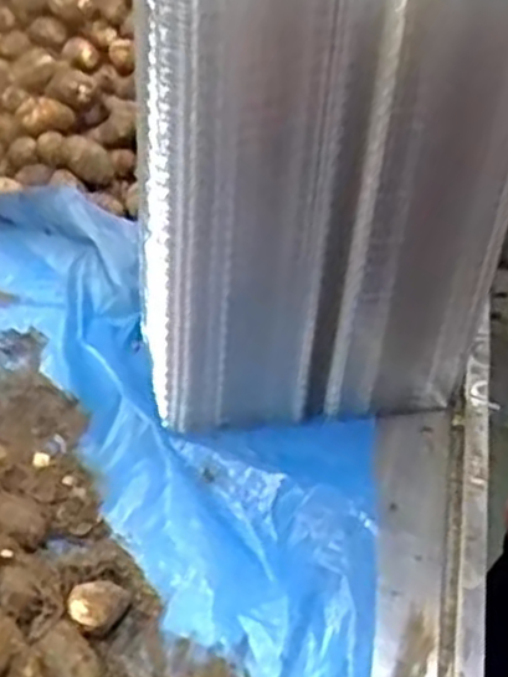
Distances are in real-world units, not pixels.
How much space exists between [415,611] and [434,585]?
0.085 feet

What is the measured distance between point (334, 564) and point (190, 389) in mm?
185

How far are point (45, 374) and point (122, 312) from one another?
0.316 ft

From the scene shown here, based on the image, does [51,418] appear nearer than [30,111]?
Yes

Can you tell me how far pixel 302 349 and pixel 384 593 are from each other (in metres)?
0.198

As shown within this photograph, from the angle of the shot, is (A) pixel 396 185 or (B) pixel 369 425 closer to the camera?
(A) pixel 396 185

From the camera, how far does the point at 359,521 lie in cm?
68.6

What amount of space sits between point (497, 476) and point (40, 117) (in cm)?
109.0

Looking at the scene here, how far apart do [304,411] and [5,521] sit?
0.857ft

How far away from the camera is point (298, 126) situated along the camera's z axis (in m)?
0.638

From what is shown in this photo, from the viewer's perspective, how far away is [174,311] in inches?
28.23

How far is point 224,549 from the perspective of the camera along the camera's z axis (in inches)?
27.03

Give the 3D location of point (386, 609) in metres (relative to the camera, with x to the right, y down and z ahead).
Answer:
(0.095, 0.194, 0.674)

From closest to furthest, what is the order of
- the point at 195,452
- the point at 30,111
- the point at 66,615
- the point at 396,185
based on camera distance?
the point at 66,615 < the point at 396,185 < the point at 195,452 < the point at 30,111

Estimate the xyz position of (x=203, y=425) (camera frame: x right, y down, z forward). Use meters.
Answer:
(-0.042, 0.072, 0.773)

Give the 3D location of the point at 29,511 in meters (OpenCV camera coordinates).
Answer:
(-0.164, 0.126, 0.676)

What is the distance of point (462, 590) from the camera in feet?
2.157

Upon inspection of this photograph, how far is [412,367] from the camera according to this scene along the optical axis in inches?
31.20

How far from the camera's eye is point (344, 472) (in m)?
0.736

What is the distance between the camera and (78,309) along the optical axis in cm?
85.5

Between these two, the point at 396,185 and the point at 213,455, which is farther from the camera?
the point at 213,455

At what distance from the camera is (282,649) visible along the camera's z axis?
0.636 metres

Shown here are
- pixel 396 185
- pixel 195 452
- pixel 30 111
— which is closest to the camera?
pixel 396 185
